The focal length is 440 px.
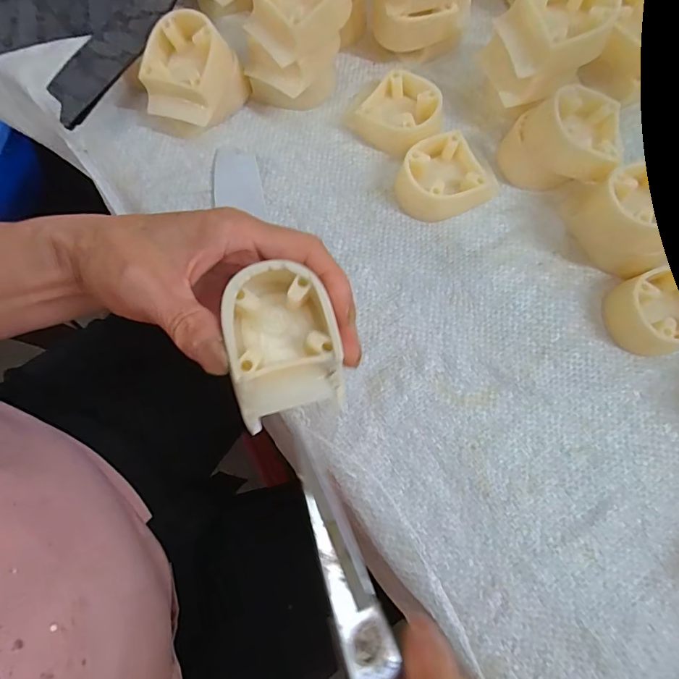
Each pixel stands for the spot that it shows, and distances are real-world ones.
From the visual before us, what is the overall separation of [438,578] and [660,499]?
0.419 ft

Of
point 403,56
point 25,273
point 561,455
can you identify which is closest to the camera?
point 25,273

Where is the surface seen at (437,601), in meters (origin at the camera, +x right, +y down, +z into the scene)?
(0.051, 0.136, 0.226)

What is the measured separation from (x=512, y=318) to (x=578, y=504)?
10.9cm

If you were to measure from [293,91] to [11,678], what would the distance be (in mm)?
326

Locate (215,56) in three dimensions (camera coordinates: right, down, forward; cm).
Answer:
(-7.7, -17.5, 26.9)

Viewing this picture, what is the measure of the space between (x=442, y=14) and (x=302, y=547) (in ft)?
1.294

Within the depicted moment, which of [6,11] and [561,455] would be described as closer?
[561,455]

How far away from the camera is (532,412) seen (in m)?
0.250

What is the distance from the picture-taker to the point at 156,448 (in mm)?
352

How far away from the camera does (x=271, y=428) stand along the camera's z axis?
12.52 inches

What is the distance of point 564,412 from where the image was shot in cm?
25.0

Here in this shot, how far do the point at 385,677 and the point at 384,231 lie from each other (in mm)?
227

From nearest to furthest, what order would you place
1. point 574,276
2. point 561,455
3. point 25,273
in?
point 25,273 < point 561,455 < point 574,276

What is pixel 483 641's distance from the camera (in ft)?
0.727

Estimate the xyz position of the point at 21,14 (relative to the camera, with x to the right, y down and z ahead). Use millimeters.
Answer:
(-229, -233, 313)

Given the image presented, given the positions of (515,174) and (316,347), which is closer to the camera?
(316,347)

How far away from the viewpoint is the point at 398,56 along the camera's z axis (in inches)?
12.11

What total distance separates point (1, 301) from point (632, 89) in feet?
1.316

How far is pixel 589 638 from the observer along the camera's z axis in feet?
0.722

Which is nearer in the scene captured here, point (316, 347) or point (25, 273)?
point (316, 347)

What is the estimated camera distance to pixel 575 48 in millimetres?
248

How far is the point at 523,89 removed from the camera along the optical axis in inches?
10.61
